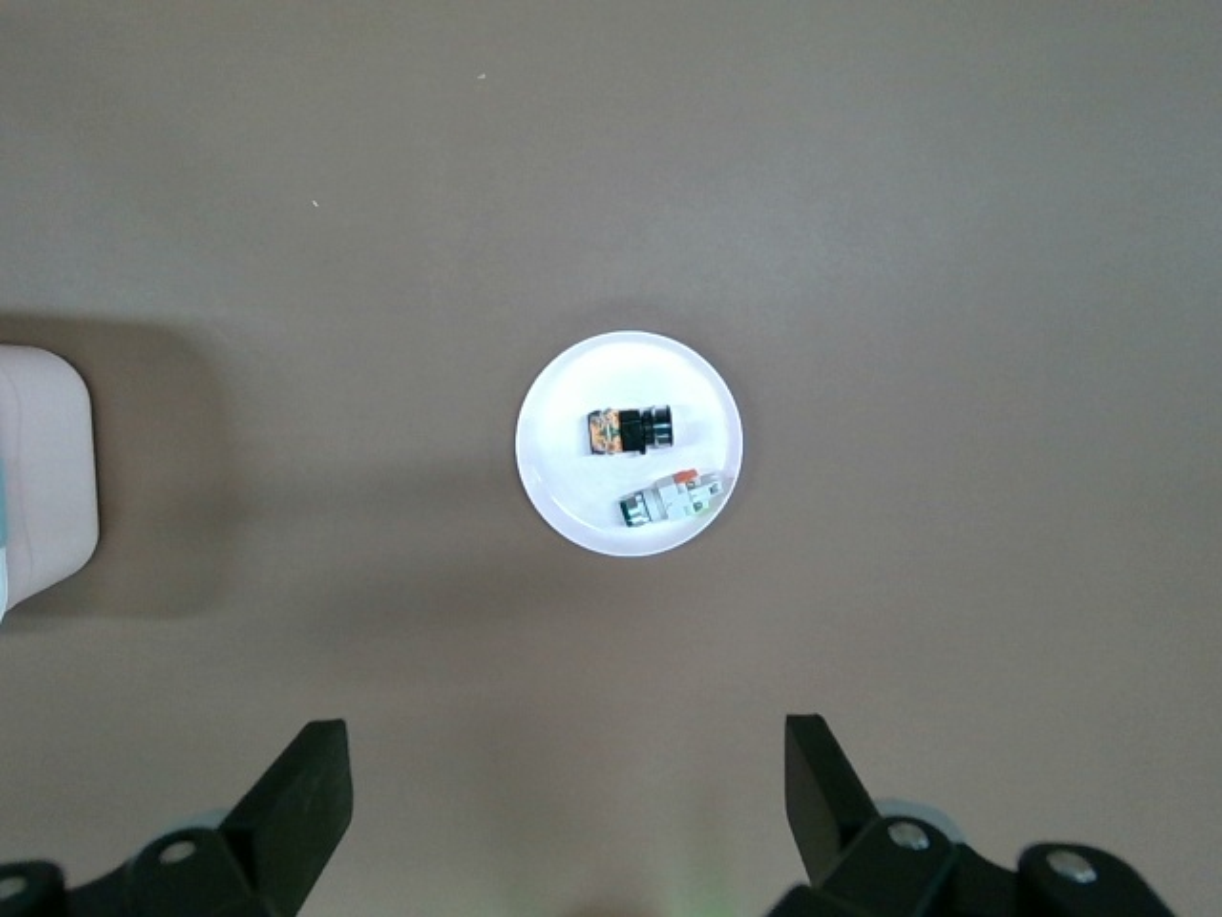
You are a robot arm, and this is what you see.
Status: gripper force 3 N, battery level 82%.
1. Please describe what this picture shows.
The picture shows a round white plate holding two small component-like objects on a plain surface, with a pale rounded object at the left edge and two black gripper fingers at the bottom.
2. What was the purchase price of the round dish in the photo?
The price of the dish cannot be determined from the photo.
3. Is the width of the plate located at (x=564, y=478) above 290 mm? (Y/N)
N
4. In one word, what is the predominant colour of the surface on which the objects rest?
Greyish-brown
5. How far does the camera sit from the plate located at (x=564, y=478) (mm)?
619 mm
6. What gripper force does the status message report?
The reported gripper force is 3 N.
